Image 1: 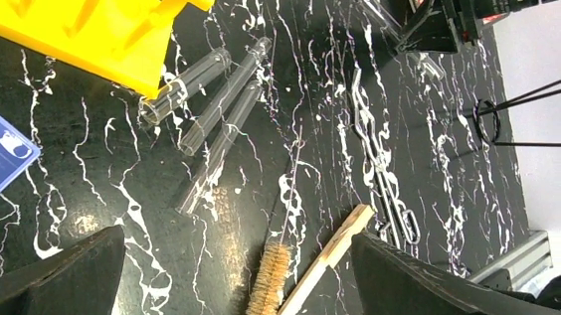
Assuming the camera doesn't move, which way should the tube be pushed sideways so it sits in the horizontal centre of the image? right
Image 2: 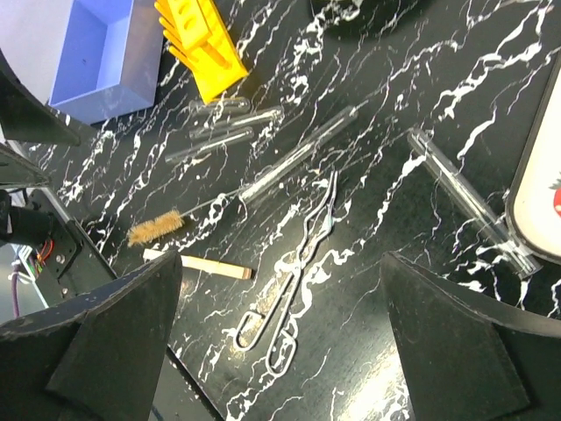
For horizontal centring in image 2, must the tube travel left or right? left
